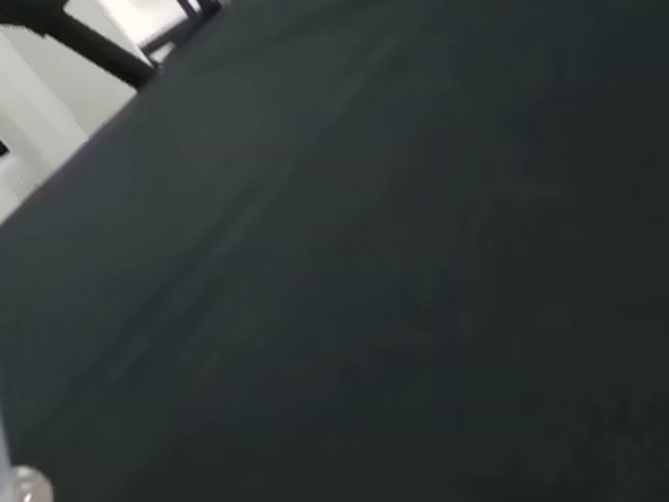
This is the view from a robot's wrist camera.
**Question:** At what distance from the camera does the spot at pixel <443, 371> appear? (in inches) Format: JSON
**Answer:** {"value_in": 12.6}

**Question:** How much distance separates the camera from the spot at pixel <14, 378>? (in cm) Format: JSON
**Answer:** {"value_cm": 48.8}

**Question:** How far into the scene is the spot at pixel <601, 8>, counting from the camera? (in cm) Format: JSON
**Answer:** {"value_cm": 44.8}

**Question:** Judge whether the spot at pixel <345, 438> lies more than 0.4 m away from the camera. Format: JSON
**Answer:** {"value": false}

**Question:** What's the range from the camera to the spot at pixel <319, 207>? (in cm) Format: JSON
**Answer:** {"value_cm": 45.1}

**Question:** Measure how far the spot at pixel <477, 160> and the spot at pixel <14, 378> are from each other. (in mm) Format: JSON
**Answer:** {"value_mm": 208}

